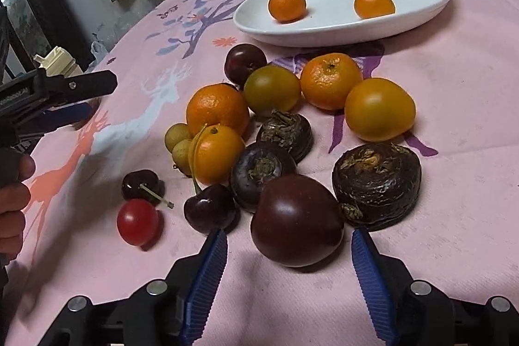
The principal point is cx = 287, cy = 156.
How many inches is the glossy dark plum from the camera along each axis? The axes are x right, y down, z forward; give signed x, y, z.
Answer:
(0.1, 0.9, 4.4)
